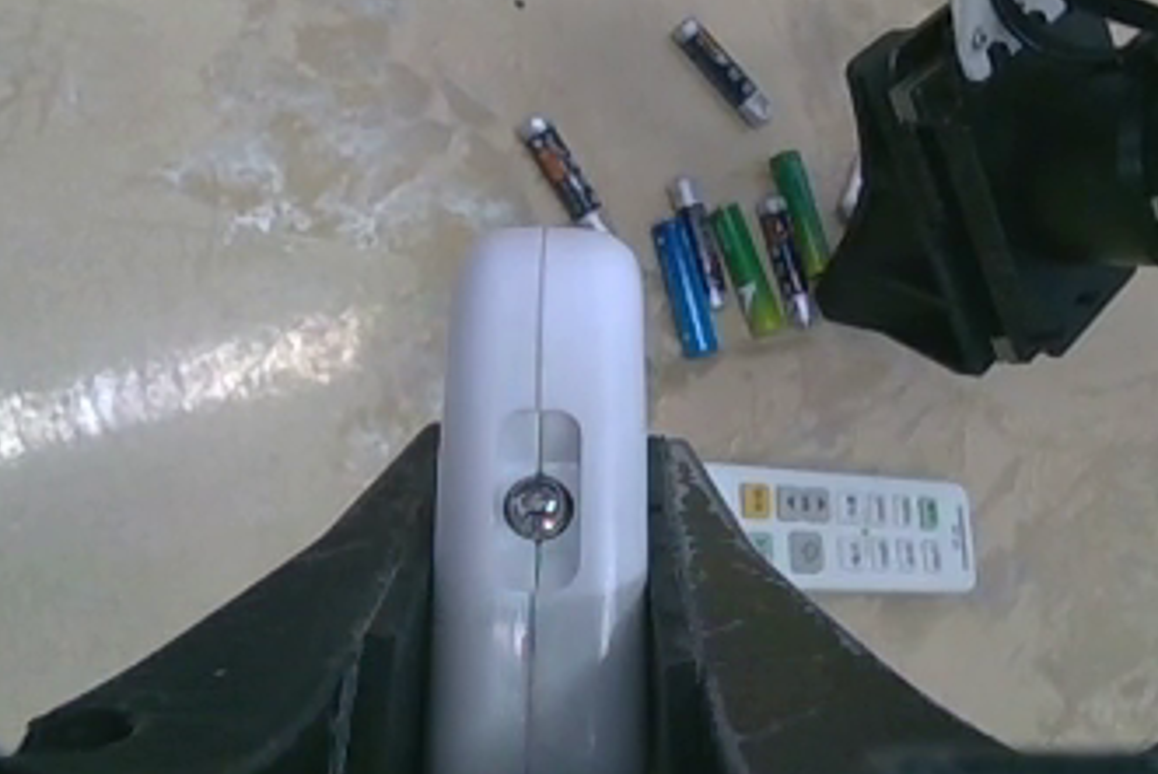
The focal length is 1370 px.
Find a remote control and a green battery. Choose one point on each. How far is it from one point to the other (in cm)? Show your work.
Remote control: pixel (834, 530), depth ~ 40.8 cm
Green battery: pixel (757, 295), depth ~ 43.1 cm
Offset across the image ~ 7.2 cm
Depth offset = 43.1 - 40.8 = 2.3 cm
Straight-line distance = sqrt(offset across the image**2 + depth offset**2) = sqrt(7.2**2 + 2.3**2) = 7.6 cm
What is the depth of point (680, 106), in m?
0.449
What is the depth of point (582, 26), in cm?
43.6
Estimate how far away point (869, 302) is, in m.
0.426
